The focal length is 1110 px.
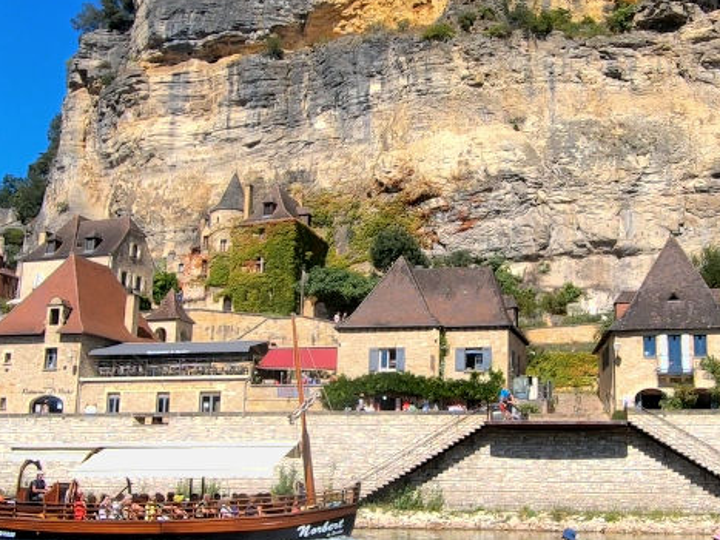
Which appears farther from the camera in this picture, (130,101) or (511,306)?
(130,101)

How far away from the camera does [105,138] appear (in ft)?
225

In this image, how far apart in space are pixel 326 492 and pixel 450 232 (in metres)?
27.8

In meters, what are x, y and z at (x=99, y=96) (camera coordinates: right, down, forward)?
(-16.84, -11.23, 70.33)

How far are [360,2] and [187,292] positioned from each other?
20.1 meters

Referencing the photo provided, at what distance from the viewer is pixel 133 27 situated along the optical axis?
71331 mm

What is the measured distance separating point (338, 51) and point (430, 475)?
3565 cm

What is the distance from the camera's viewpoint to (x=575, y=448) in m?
32.8

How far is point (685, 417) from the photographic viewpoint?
3188 centimetres

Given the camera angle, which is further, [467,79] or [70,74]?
[70,74]

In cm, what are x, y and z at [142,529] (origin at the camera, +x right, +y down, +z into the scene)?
(-527, 629, 2656)

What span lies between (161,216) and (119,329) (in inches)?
861

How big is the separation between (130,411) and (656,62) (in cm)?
3431

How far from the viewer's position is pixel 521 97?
5865cm

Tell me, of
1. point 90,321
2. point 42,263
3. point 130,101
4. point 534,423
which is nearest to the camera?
point 534,423

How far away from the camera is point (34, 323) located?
40336 mm

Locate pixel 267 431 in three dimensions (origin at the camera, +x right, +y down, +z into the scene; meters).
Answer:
(-2.83, 4.91, 33.71)

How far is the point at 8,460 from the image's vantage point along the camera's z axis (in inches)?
1355

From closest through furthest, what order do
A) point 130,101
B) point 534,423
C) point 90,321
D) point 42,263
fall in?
point 534,423 < point 90,321 < point 42,263 < point 130,101

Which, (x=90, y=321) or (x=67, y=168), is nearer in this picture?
(x=90, y=321)

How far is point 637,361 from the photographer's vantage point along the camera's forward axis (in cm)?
3816

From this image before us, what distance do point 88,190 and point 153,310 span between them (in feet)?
71.7

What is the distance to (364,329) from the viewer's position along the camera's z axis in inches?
1561
